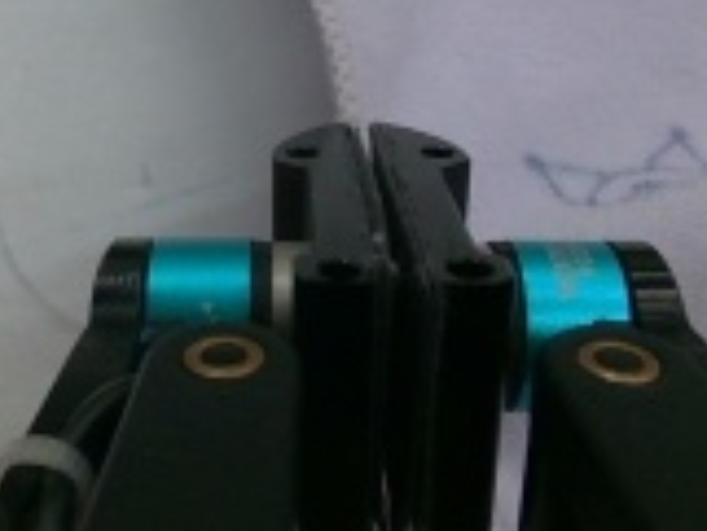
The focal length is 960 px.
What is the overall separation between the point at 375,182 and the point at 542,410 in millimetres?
34

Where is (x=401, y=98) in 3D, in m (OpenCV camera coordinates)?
(0.007, -0.025, 0.139)

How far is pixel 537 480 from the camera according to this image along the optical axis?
7.8 cm

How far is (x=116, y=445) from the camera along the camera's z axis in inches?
2.49

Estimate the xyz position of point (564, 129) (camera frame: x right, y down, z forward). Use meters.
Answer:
(0.031, -0.020, 0.142)

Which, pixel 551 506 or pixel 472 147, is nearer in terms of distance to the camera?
pixel 551 506

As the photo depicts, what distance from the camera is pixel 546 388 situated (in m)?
0.07

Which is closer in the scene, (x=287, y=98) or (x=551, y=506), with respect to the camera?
(x=551, y=506)

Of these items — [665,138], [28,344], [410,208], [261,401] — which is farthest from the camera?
[665,138]

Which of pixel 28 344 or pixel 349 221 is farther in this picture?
pixel 28 344

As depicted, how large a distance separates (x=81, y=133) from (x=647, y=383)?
0.309 ft

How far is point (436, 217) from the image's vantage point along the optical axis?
0.09 meters

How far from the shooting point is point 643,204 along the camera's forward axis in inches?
5.29

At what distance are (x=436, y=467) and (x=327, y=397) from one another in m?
0.01

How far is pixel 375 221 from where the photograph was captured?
3.70 inches

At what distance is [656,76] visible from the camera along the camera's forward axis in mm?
153

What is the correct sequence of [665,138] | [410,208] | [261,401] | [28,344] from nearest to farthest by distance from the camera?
[261,401], [410,208], [28,344], [665,138]

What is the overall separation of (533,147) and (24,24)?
8.1cm

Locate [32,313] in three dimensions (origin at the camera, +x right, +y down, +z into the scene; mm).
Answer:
(-43, 6, 126)

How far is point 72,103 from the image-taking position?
0.460 feet

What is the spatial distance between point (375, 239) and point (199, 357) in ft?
0.07

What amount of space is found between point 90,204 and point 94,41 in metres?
0.03

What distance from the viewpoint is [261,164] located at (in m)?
0.14
